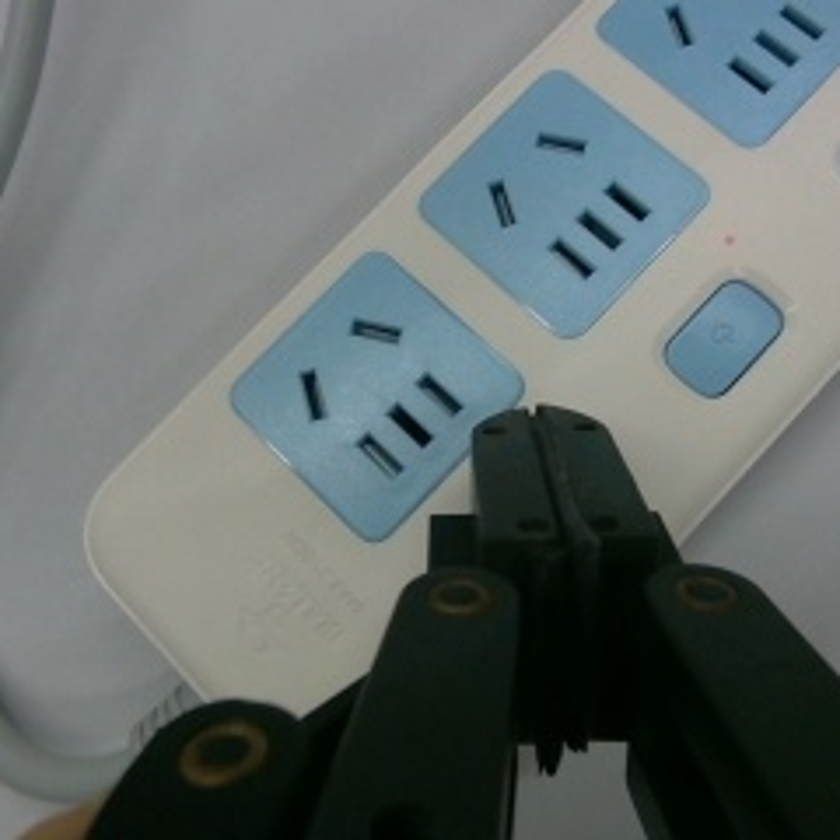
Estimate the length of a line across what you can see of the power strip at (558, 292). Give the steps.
True size ~ 6.9 cm
Opposite edges: (425, 159), (739, 473)
Size in pixels = sqrt((739 - 425)**2 + (473 - 159)**2) = 444 px
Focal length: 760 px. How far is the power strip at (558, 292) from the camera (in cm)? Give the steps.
Distance from the camera = focal length * true size / size in pixels = 760 * 6.9 / 444 = 11.8 cm
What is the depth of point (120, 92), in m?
0.165
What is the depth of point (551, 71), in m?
0.124
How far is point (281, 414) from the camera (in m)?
0.117
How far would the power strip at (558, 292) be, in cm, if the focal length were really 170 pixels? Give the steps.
Distance from the camera = focal length * true size / size in pixels = 170 * 6.9 / 444 = 2.6 cm
